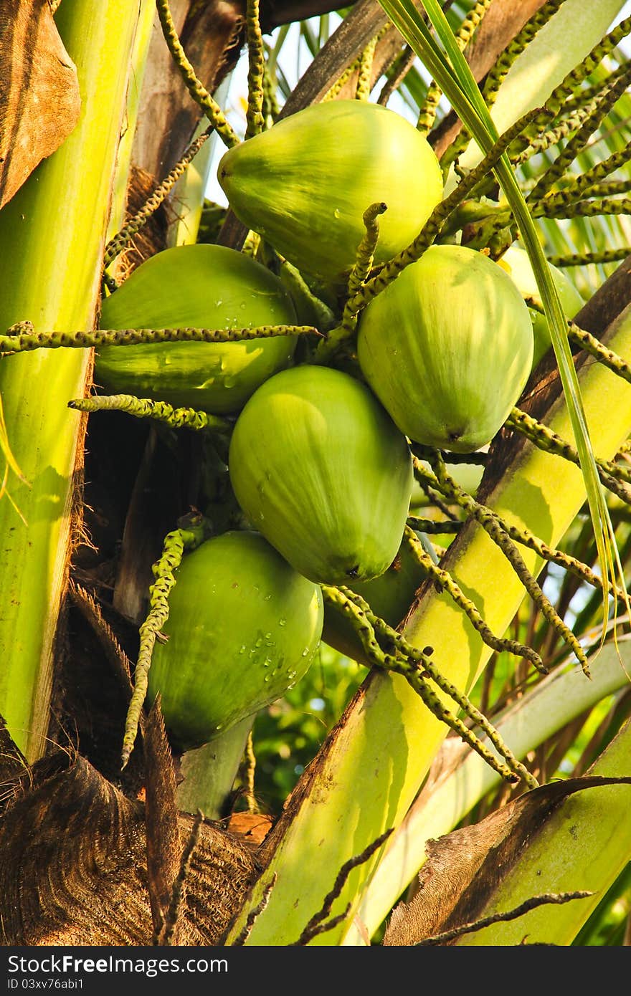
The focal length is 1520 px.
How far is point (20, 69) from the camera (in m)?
1.424
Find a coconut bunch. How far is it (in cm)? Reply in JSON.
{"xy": [309, 400], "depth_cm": 146.1}
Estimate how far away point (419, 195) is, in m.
1.511
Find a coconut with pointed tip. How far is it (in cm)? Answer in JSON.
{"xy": [333, 184], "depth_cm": 148.1}
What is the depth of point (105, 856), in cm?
148.7
